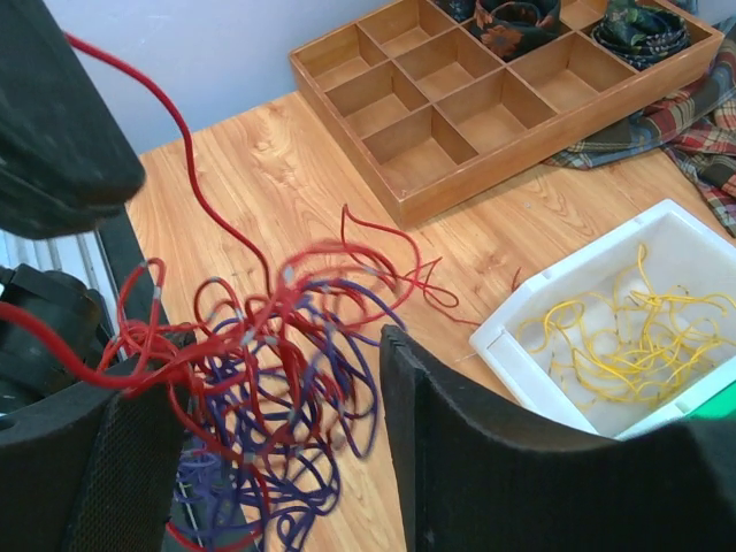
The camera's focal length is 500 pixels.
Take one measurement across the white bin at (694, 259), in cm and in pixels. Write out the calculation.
Physical span ~ 12.1 cm
Edge pixels: (585, 247), (696, 406)
Span in the image = sqrt((696 - 585)**2 + (406 - 247)**2) = 194 px
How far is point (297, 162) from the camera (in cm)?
54.5
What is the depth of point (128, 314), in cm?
47.6
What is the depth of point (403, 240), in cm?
47.5
